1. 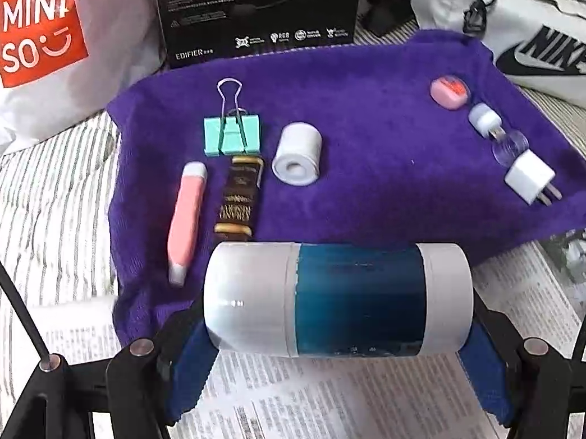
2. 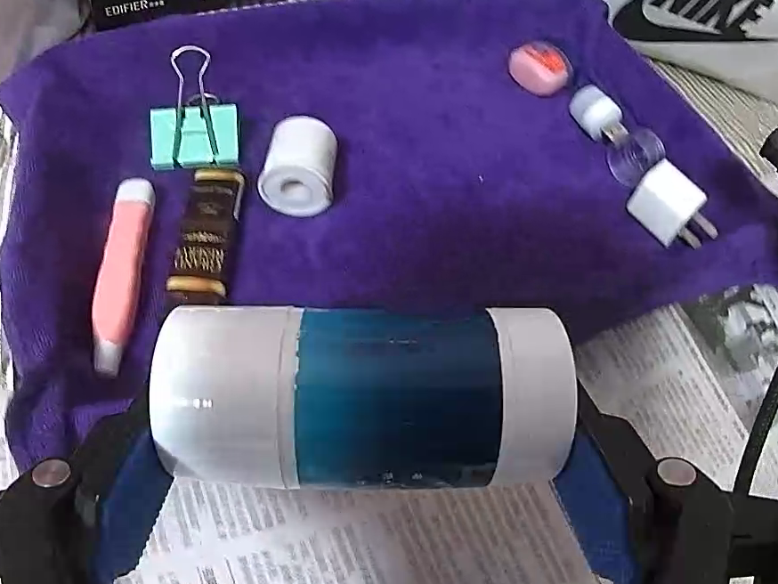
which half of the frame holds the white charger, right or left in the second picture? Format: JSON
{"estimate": "right"}

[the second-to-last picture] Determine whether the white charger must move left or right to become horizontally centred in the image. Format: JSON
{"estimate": "left"}

